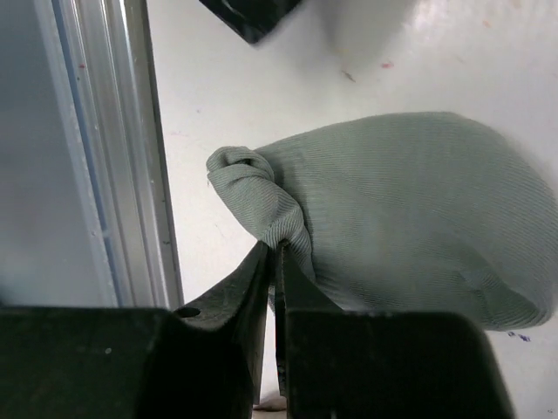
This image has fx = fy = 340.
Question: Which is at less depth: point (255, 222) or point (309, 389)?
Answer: Point (309, 389) is in front.

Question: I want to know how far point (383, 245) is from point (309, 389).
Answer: Best guess: 10.6 centimeters.

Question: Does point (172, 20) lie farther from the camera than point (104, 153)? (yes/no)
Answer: no

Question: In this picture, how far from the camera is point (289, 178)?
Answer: Roughly 14.5 centimeters from the viewpoint.

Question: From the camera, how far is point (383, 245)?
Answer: Approximately 13.0 centimeters.

